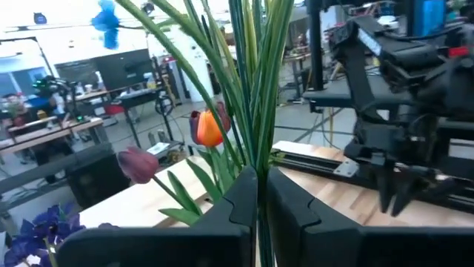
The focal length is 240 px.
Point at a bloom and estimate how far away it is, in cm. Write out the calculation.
Pixel: (137, 162)
Endpoints: (119, 152), (153, 175)
Size in pixels = sqrt((153 - 119)**2 + (175 - 152)**2) = 41 px
Actual size ~ 4.5 cm
Distance from the camera = focal length * actual size / size in pixels = 240 * 4.5 / 41 = 26.3 cm
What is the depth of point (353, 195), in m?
0.601
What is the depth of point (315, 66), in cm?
102.2
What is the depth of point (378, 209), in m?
0.537
